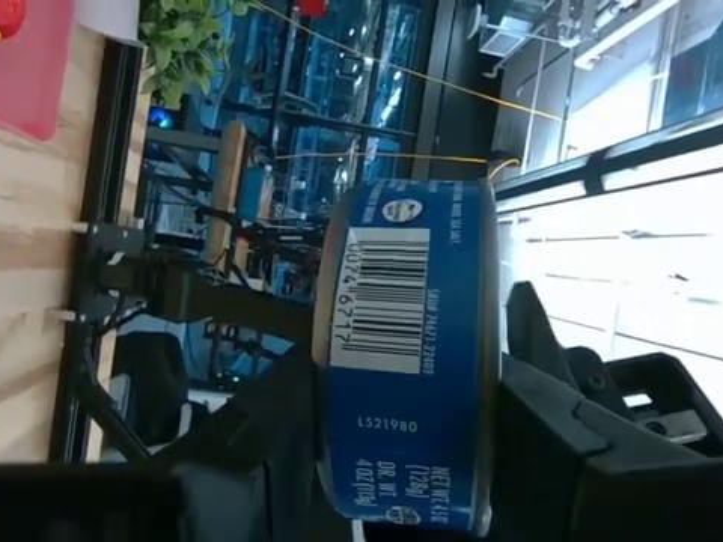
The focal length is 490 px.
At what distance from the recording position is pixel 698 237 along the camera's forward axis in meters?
2.439

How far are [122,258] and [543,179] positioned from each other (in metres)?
2.424

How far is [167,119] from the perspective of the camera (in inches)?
90.91

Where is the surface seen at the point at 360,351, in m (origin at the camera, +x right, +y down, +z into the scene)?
(0.000, 0.014, 0.087)

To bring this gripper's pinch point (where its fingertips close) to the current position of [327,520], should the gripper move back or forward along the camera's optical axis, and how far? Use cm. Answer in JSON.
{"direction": "forward", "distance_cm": 3.4}

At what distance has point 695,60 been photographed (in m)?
2.004

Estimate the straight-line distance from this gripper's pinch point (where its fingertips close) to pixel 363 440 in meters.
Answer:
0.025

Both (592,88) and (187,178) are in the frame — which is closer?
(187,178)

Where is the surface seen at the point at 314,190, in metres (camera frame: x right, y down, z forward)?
(-0.460, -0.773, 4.697)

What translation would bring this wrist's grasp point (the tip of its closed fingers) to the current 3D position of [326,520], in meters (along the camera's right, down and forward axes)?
(-0.018, 0.054, 0.034)

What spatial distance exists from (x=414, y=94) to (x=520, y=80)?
0.982 meters

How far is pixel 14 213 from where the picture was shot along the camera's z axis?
44.0cm

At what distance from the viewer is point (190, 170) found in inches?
106.11

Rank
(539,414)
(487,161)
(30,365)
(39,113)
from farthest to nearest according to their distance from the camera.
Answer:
(487,161), (30,365), (39,113), (539,414)

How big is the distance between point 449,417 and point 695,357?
276.0cm

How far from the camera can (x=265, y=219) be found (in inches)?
88.74

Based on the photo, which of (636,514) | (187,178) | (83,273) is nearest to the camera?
(636,514)

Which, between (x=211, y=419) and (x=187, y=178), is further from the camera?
(x=187, y=178)

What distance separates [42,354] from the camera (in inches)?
21.02

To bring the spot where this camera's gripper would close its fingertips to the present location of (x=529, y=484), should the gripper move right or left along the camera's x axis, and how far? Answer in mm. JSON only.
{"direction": "right", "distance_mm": 18}

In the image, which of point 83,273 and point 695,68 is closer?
point 83,273

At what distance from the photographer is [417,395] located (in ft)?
0.280

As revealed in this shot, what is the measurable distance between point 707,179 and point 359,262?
217.5 cm

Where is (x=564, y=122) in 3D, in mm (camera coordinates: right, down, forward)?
(1567, -1149, 3819)

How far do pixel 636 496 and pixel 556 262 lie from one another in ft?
12.841

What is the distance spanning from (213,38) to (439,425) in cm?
54.6

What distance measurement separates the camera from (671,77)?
212.7 cm
